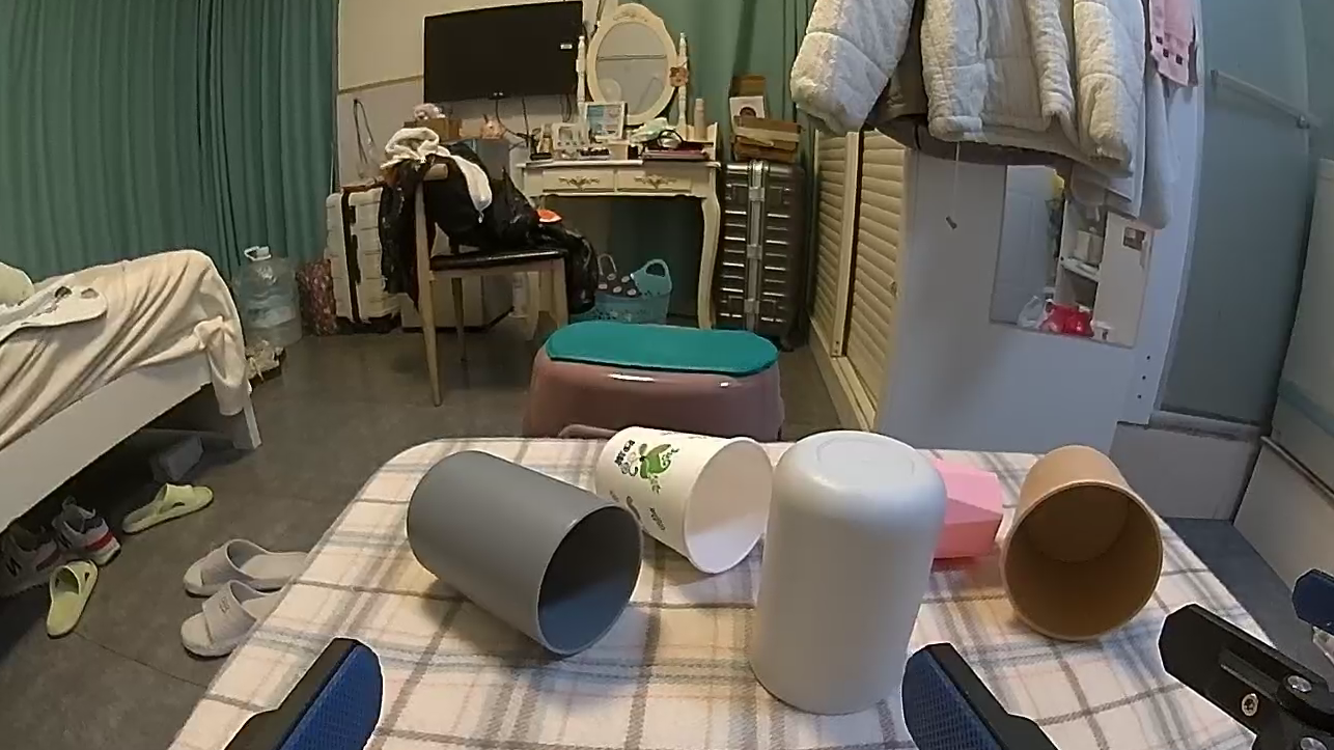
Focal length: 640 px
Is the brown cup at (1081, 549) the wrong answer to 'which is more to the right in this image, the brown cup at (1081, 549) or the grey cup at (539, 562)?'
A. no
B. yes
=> A
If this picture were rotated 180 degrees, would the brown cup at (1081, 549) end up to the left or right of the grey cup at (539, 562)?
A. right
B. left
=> B
